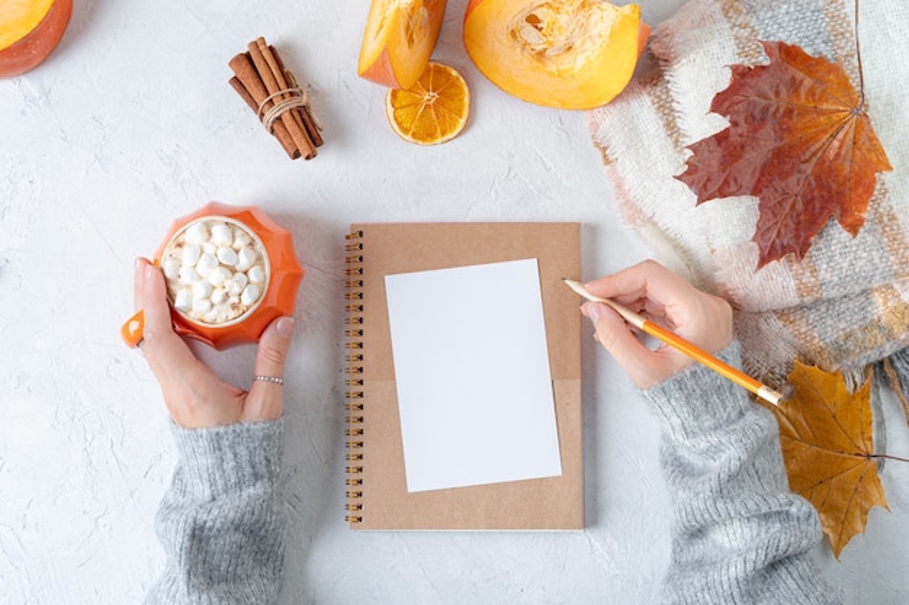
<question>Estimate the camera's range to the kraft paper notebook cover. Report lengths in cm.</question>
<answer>87.7</answer>
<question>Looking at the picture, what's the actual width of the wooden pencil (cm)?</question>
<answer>0.8</answer>
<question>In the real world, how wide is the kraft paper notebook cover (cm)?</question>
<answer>16.0</answer>
